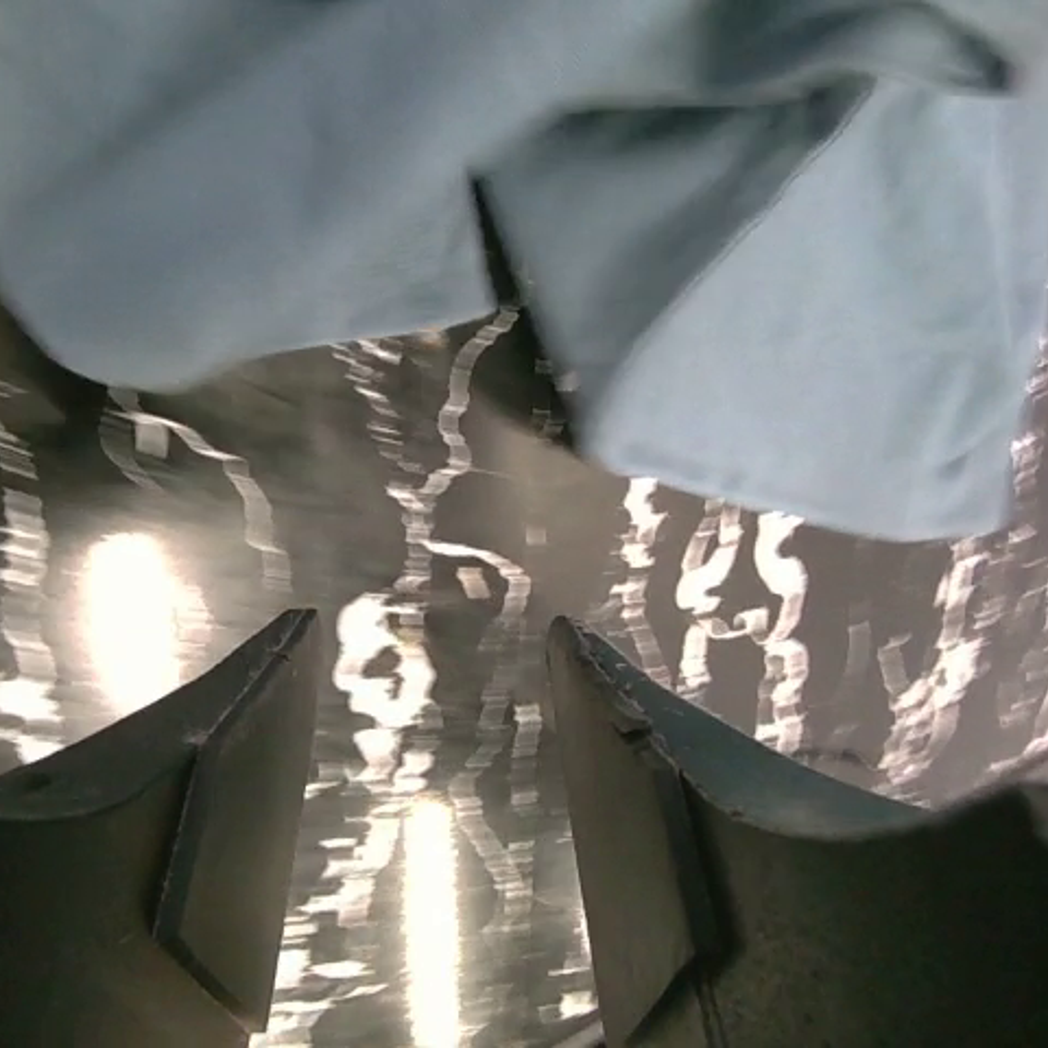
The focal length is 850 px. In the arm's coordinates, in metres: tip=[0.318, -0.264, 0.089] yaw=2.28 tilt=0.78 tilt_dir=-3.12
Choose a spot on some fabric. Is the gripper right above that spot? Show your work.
Fabric: pixel (686, 147)
Spot straight below the gripper: (269, 530)
Offset right in the picture ≈ 0.117 m
Offset up in the picture ≈ 0.096 m
Picture right, in the arm's axes = (cos(yaw), sin(yaw)) = (cos(2.28), sin(2.28)) = (-0.651, 0.759)
Picture up, in the arm's axes = (-sin(yaw), cos(yaw)) = (-0.759, -0.651)
Move = offset right · picture right + offset up · picture up = 0.117 · (-0.651, 0.759) + 0.096 · (-0.759, -0.651) = (-0.149, 0.026) m
Goal = tip + move = (0.318, -0.264) + (-0.149, 0.026) = (0.169, -0.238) m
Length of the move = √((-0.149)² + 0.026²) = 0.151 m
Lined up (within 0.02 m)? 0.151 ≥ 0.02, so no
